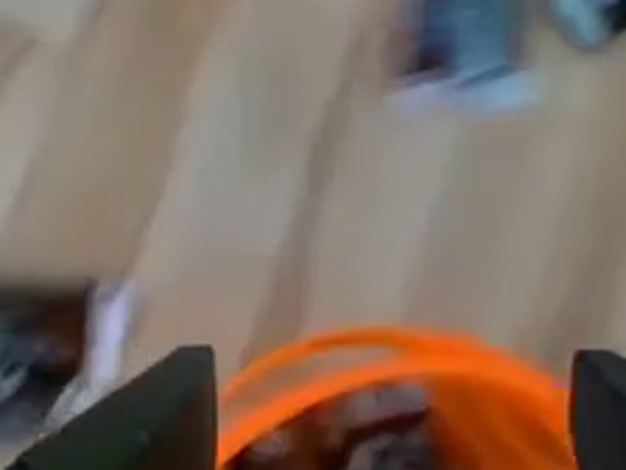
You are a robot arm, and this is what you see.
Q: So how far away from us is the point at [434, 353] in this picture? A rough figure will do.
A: 22 cm
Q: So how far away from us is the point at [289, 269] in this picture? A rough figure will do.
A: 31 cm
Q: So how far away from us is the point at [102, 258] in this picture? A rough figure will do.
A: 30 cm
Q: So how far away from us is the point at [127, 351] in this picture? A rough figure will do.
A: 30 cm
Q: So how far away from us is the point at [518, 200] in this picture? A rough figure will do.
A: 32 cm
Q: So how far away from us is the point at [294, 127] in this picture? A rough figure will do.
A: 31 cm
